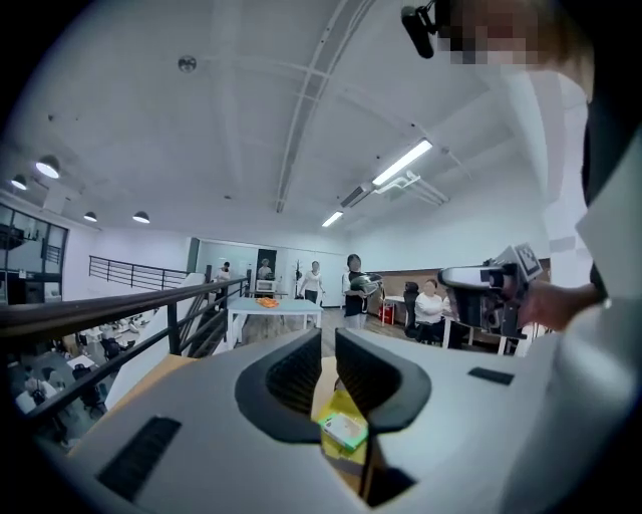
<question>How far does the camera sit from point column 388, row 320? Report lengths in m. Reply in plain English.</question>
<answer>In camera coordinates, point column 388, row 320 has a depth of 3.722 m.</answer>
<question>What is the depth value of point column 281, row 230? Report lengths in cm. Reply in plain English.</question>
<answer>The camera sees point column 281, row 230 at a depth of 532.8 cm.</answer>
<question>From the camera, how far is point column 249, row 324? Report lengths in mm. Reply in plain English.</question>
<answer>In this image, the depth of point column 249, row 324 is roughly 2985 mm.</answer>
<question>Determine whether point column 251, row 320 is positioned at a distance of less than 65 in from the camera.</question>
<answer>No</answer>
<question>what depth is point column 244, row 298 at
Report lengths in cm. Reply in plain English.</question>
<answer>In camera coordinates, point column 244, row 298 has a depth of 218.8 cm.</answer>
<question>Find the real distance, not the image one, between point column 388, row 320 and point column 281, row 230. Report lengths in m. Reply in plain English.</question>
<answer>The segment joining point column 388, row 320 and point column 281, row 230 has a length of 4.514 m.</answer>
